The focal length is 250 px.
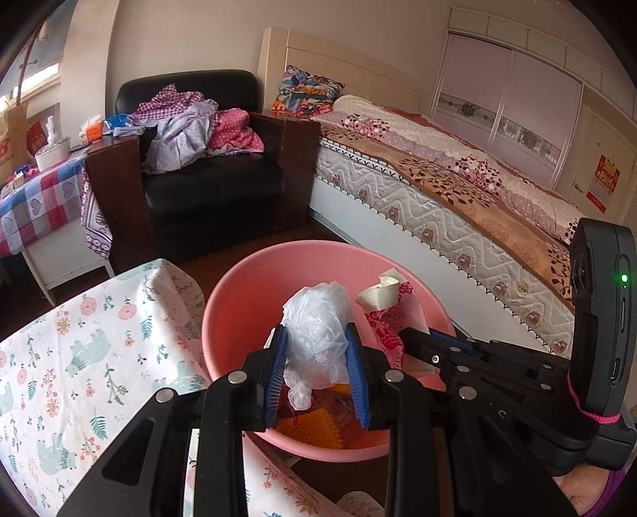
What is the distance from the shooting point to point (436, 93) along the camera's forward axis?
2098mm

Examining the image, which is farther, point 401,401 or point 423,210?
point 423,210

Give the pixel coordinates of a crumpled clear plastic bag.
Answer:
(317,338)

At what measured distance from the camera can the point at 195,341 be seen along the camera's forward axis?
21.6cm

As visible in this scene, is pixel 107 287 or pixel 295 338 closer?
pixel 295 338

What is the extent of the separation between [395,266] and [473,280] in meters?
0.580

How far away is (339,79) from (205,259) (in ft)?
4.872

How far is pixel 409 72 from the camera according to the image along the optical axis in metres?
1.671

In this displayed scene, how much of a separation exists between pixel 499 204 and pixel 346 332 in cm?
89.4

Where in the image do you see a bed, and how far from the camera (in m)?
(458, 191), 0.664 m

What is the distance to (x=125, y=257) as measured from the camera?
0.681m

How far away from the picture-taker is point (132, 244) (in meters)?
0.677

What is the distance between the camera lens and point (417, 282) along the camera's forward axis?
24.8cm

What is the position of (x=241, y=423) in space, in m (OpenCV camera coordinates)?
(-0.024, 0.049, 0.065)

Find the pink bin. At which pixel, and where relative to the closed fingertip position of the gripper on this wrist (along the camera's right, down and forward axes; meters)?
(255, 278), offset (-0.061, -0.026, 0.110)

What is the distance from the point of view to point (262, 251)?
24.1cm

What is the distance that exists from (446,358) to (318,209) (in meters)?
1.104

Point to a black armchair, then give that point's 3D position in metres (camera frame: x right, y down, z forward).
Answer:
(207, 187), at (-0.384, -0.292, 0.768)

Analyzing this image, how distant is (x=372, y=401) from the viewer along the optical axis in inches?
2.79

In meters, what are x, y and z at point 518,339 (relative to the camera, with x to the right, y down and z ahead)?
(0.661, 0.227, 0.575)

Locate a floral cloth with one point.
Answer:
(80, 350)

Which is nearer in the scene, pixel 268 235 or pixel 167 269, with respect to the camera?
pixel 167 269
